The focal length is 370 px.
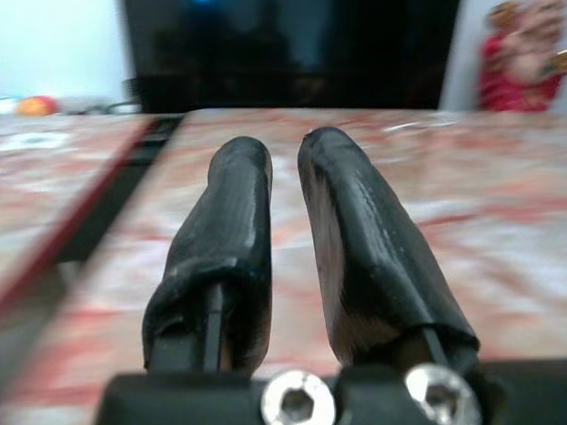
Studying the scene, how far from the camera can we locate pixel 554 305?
0.276 metres

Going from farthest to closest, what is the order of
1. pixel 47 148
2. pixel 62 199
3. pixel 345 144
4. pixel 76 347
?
pixel 47 148, pixel 62 199, pixel 76 347, pixel 345 144

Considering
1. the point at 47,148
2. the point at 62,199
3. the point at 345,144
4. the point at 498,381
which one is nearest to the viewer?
the point at 498,381

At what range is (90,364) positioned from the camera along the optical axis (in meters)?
0.231

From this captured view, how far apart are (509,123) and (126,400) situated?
103.0 centimetres

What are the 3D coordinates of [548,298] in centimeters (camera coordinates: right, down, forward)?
(20.2, 6.5, 28.2)

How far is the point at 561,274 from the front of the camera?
0.305 m

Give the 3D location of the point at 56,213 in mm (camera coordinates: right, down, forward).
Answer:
(-257, 1, 413)

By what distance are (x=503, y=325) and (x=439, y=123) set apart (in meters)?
0.699

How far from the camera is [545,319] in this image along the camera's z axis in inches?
10.41

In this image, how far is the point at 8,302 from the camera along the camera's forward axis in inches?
11.41

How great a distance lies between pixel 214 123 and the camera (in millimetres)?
751

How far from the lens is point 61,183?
1.639ft

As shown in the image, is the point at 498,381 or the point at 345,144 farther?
the point at 345,144

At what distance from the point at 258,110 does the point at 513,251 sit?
0.619 metres

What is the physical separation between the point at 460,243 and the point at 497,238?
0.121 feet

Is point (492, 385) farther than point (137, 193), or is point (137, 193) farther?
point (137, 193)

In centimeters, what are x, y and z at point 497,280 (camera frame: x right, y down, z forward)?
(17.5, 5.6, 30.2)

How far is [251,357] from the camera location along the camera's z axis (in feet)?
0.238

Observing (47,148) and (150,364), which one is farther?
(47,148)

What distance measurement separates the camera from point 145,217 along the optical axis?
0.400 meters

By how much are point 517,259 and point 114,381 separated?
356 millimetres

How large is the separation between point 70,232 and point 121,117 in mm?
585
